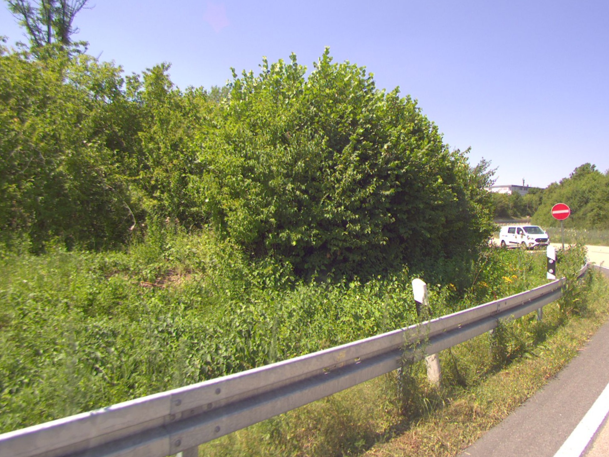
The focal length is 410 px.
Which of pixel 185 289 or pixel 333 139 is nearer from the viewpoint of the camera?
pixel 185 289

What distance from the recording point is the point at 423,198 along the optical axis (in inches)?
373

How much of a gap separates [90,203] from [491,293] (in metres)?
10.5

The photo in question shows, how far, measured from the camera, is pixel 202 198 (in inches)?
329

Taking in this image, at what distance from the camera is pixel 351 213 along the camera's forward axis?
7987 millimetres

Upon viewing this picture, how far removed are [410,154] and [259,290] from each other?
5848 millimetres

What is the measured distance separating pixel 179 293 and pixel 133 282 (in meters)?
0.70

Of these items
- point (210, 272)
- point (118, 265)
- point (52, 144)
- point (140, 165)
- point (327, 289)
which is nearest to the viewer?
point (210, 272)

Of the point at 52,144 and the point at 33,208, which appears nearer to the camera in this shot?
the point at 33,208

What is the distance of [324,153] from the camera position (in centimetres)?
848

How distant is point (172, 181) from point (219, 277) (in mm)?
5493

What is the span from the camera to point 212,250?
7.17 meters

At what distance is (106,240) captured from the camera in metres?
9.46

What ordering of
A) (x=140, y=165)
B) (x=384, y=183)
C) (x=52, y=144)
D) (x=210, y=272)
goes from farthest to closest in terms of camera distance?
(x=140, y=165)
(x=52, y=144)
(x=384, y=183)
(x=210, y=272)

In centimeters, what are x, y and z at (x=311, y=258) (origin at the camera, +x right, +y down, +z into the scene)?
(13, 55, 773)

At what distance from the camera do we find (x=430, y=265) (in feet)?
33.8

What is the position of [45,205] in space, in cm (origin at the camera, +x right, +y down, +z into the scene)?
(-530, -45, 858)

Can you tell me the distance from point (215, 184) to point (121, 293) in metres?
2.95

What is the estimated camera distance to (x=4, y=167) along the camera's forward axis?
8157 millimetres

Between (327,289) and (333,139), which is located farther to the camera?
(333,139)

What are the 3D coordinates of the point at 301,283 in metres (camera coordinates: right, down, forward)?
(-0.05, 0.91, 7.16)

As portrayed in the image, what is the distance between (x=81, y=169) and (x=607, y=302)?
11.7 m

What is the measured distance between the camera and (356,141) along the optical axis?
9.57 m
